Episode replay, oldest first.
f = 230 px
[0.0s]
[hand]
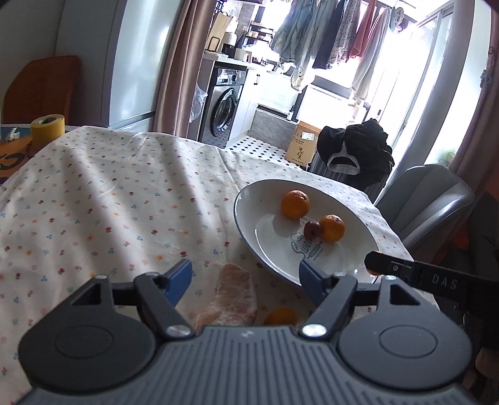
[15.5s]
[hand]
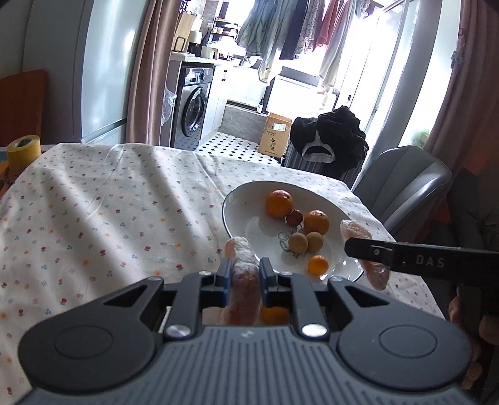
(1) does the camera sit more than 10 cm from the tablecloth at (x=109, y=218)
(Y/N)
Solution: Y.
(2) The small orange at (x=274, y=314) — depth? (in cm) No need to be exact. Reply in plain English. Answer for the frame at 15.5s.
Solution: The small orange at (x=274, y=314) sits 20 cm from the camera.
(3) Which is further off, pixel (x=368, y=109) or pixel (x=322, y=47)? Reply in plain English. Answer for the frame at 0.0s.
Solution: Checking pixel (x=368, y=109) against pixel (x=322, y=47), the farther from the camera turns out to be pixel (x=368, y=109).
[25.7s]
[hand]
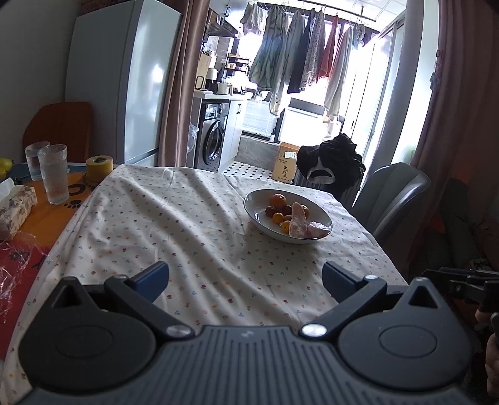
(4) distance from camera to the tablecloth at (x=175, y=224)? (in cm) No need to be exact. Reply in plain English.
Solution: The estimated depth of the tablecloth at (x=175, y=224) from the camera is 43 cm.
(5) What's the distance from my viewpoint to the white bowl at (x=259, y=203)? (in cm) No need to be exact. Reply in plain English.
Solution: The white bowl at (x=259, y=203) sits 55 cm from the camera.
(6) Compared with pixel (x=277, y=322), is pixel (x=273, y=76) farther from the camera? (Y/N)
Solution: Y.
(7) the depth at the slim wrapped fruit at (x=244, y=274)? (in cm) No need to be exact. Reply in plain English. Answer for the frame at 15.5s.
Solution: The depth of the slim wrapped fruit at (x=244, y=274) is 12 cm.
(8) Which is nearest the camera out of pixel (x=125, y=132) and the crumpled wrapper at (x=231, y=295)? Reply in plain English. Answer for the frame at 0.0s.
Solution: Between the crumpled wrapper at (x=231, y=295) and pixel (x=125, y=132), the nearer to the camera turns out to be the crumpled wrapper at (x=231, y=295).
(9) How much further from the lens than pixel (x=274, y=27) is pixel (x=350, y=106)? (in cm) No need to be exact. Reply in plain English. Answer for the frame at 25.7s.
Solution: How much farther pixel (x=350, y=106) is than pixel (x=274, y=27) from the camera: 32 cm.
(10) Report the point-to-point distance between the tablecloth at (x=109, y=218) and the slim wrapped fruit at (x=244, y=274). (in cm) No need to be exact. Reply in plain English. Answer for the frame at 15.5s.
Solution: Straight-line distance, the tablecloth at (x=109, y=218) to the slim wrapped fruit at (x=244, y=274): 23 cm.
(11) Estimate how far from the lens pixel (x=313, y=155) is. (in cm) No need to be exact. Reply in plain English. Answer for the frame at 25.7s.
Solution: The camera's distance to pixel (x=313, y=155) comes out to 141 cm.
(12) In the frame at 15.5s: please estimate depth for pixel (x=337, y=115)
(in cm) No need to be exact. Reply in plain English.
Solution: Measured from the camera, pixel (x=337, y=115) is 114 cm away.
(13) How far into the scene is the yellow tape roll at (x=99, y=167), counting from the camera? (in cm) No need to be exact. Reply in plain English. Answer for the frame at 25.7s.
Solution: Looking through the camera, the yellow tape roll at (x=99, y=167) is about 52 cm away.
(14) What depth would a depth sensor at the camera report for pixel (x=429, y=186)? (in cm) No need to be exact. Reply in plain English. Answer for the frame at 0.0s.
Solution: Seen from the camera, pixel (x=429, y=186) lies at a depth of 80 cm.
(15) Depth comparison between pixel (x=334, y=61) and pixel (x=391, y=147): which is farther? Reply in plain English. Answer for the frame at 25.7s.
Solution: For pixel (x=334, y=61) versus pixel (x=391, y=147), the deeper object is pixel (x=334, y=61).
